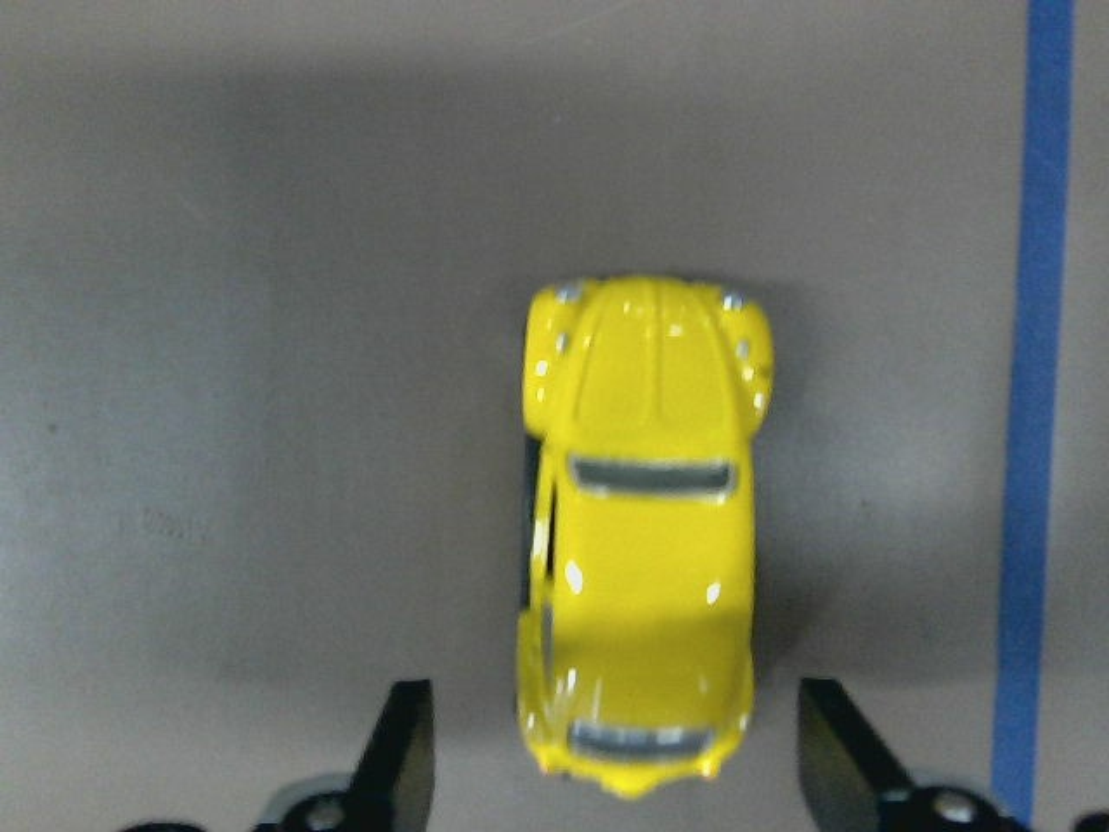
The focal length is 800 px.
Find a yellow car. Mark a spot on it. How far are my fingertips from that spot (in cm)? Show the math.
Where the fingertips would meet: pixel (621, 707), depth: about 16.0 cm
Yellow car: pixel (648, 371), depth: about 14.7 cm
Forward = object depth - fingertip depth = 14.7 - 16.0 = -1.3 cm
Right of the fingertips: about 0.4 cm
Down from the fingertips: about -6.6 cm
Straight-line distance = sqrt(forward^2 + right^2 + down^2) = sqrt((-1.3)^2 + 0.4^2 + (-6.6)^2) = 6.7 cm
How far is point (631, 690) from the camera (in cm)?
14.3
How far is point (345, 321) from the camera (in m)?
0.172
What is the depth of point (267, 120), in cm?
16.9
